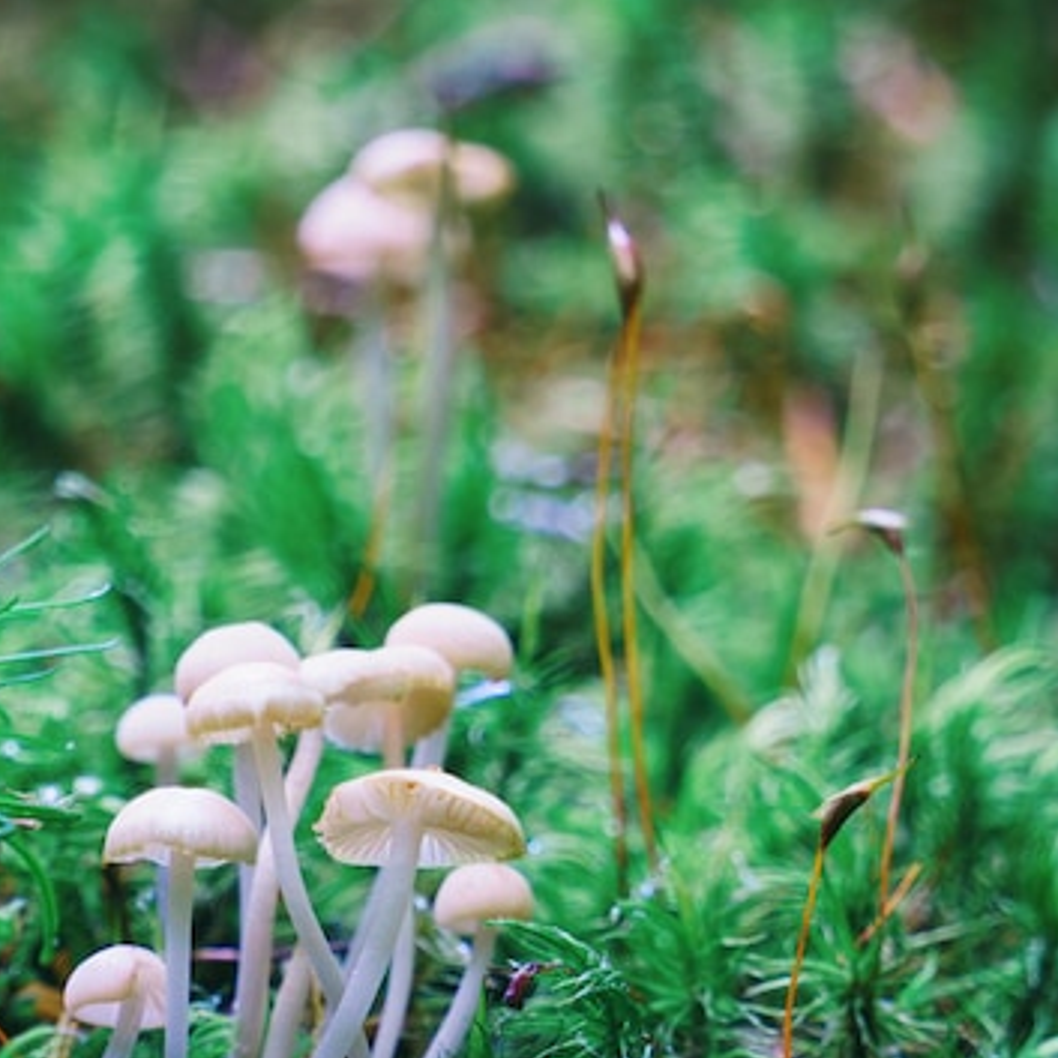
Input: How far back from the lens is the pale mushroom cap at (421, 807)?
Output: About 0.16 m.
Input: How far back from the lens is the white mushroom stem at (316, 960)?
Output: About 0.16 m.
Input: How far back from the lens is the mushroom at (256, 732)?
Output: About 0.16 m.
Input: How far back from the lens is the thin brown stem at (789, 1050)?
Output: About 0.17 m.
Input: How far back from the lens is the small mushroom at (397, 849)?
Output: About 0.16 m.
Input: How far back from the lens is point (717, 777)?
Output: About 0.21 m.
